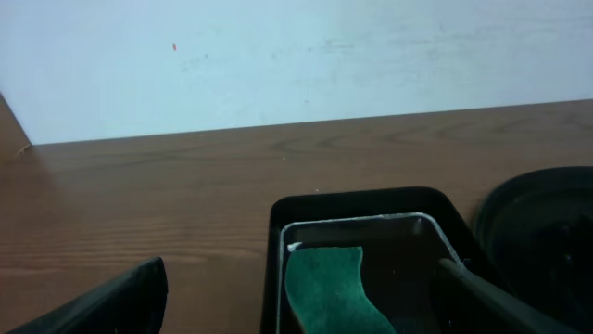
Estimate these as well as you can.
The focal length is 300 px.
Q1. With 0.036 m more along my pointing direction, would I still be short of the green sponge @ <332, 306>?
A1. Yes

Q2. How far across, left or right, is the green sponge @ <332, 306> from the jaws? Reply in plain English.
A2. The lateral move that lines the hand up with the green sponge @ <332, 306> is 0.026 m right.

